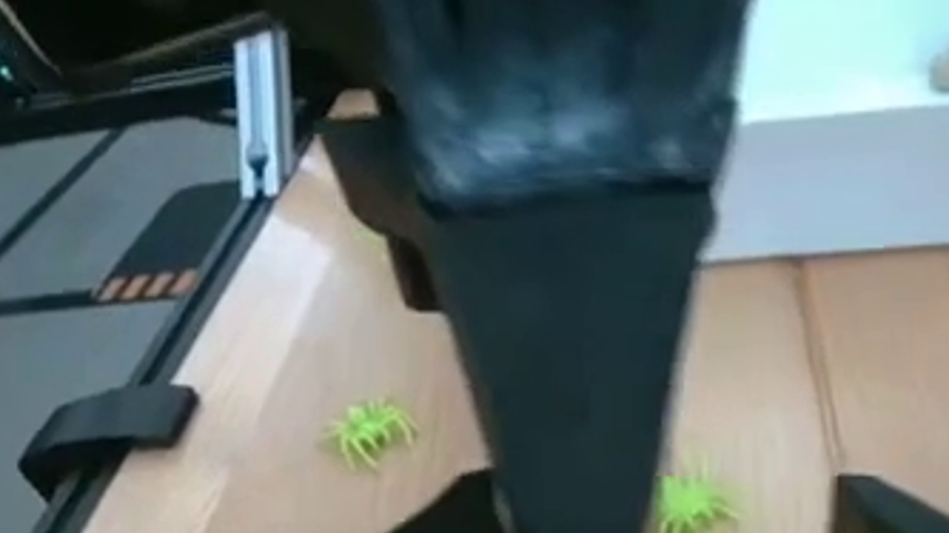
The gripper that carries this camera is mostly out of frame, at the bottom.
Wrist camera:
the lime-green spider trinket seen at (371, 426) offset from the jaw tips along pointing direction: 17 centimeters
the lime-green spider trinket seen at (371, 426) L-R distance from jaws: left 7 centimeters
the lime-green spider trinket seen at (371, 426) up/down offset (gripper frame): down 7 centimeters
